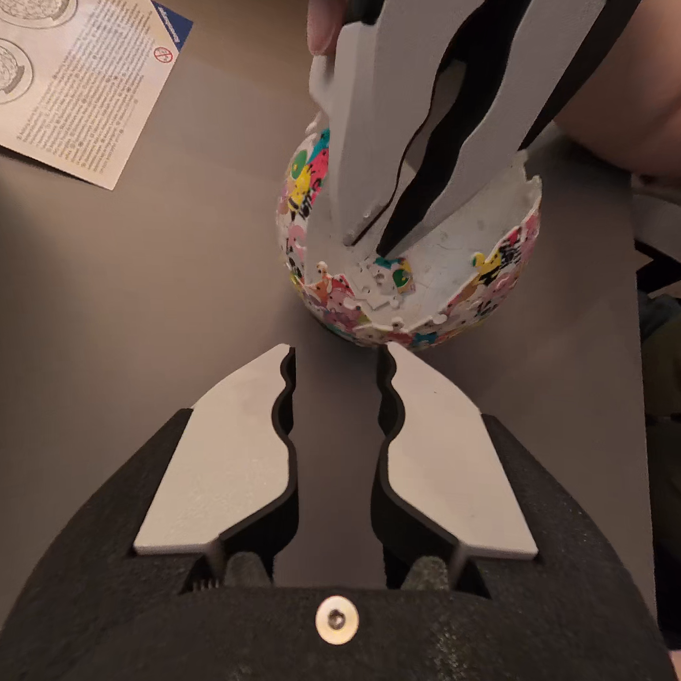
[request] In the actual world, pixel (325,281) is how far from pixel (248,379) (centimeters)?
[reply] approx. 6.7 centimeters
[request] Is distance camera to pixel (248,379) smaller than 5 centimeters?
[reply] no
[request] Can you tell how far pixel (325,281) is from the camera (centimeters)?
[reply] approx. 15.6 centimeters
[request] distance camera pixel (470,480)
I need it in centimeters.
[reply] approx. 7.2 centimeters
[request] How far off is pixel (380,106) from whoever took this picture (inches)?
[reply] approx. 4.0 inches
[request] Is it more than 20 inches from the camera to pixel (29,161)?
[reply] no
